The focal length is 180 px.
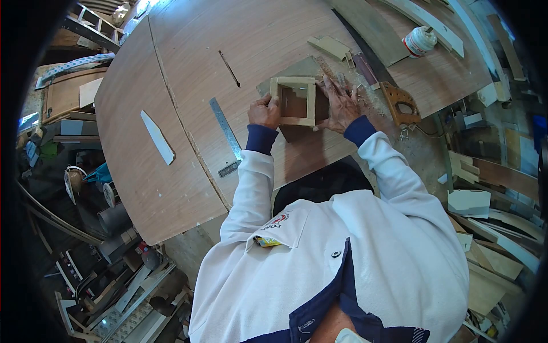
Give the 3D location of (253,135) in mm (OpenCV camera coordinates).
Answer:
(-61, -86, 350)

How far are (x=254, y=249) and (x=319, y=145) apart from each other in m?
0.346

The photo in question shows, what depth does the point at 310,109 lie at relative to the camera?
386 millimetres

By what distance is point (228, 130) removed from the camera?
1.748 feet

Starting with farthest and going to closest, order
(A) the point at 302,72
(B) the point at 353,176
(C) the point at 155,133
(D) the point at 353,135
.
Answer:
(C) the point at 155,133, (B) the point at 353,176, (A) the point at 302,72, (D) the point at 353,135

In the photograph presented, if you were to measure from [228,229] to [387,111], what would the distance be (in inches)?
21.06

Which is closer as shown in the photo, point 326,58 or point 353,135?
point 353,135

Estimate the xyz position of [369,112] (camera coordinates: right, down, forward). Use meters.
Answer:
(0.253, -0.191, 0.447)

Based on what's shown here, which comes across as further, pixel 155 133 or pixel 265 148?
pixel 155 133

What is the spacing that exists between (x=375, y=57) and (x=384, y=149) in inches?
12.20

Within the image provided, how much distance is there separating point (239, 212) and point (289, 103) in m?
0.305

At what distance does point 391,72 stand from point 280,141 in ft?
1.393

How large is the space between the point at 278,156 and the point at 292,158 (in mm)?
42

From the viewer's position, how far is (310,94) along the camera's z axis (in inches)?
14.83

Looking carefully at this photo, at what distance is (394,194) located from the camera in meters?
0.319

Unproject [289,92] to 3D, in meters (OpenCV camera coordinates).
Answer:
(0.015, -0.226, 0.430)

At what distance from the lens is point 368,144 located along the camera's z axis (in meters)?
0.338

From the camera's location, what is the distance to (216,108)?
51.7cm

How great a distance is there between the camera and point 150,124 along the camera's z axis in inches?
22.56

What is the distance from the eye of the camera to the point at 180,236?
1808mm

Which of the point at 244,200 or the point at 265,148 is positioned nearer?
the point at 244,200

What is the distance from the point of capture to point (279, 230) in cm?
26.3

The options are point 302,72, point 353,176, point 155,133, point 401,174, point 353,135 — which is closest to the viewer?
point 401,174
